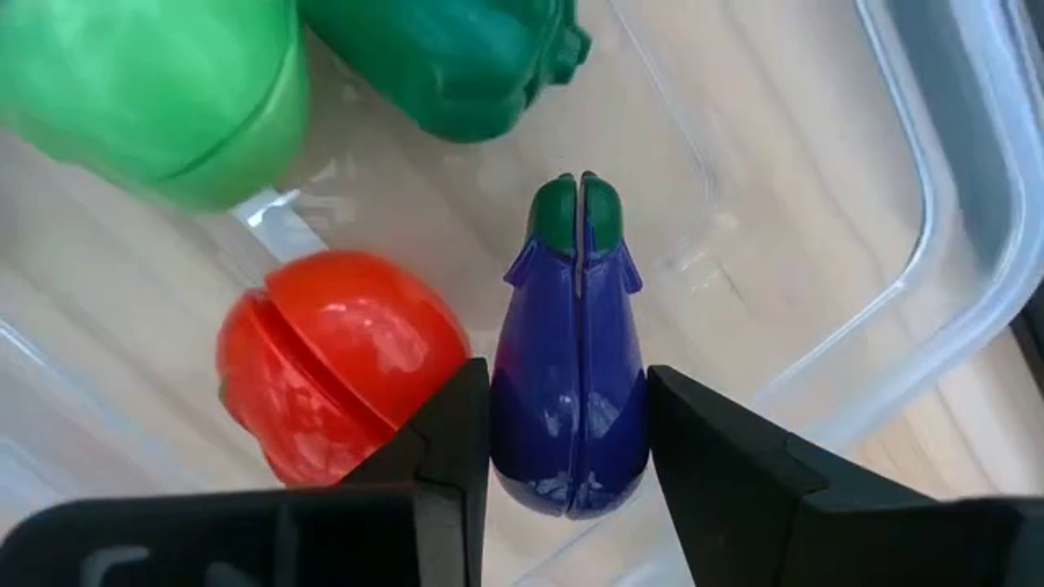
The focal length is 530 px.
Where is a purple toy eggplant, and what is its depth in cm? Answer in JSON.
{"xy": [571, 349], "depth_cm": 9.6}
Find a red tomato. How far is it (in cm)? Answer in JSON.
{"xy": [335, 383], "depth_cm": 9.9}
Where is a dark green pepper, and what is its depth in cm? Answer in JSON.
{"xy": [465, 57], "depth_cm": 10.1}
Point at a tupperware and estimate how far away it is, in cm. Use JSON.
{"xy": [955, 245], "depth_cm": 18.3}
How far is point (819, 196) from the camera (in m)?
0.170
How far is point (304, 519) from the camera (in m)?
0.035
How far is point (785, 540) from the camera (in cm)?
6.2
